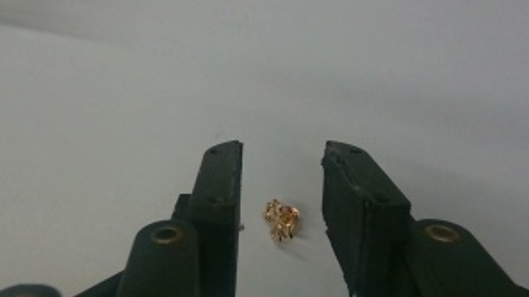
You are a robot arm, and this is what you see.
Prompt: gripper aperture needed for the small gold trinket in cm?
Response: 1.3 cm.

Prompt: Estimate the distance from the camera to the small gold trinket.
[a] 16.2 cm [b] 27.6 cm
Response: [a] 16.2 cm

